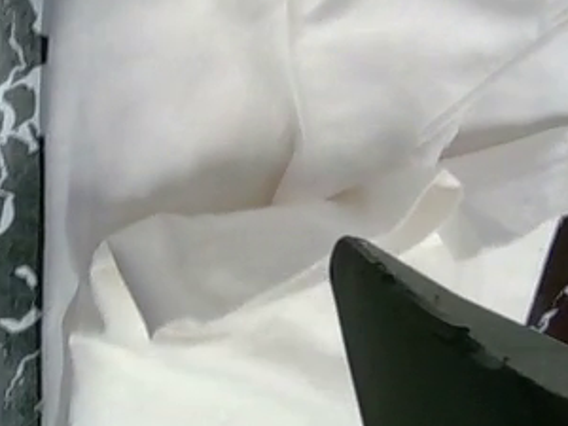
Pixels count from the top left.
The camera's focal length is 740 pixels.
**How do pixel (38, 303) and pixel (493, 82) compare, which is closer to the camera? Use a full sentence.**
Looking at pixel (38, 303) and pixel (493, 82), what sits nearer the lens is pixel (38, 303).

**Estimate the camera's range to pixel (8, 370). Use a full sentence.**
The picture puts pixel (8, 370) at a depth of 270 mm.

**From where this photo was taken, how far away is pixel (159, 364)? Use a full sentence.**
The distance between the lens and pixel (159, 364) is 284 mm.

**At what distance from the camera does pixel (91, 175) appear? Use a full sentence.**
Seen from the camera, pixel (91, 175) lies at a depth of 236 mm.

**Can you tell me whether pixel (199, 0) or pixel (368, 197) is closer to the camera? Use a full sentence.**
Comparing pixel (199, 0) and pixel (368, 197), the smaller distance from the camera belongs to pixel (199, 0).

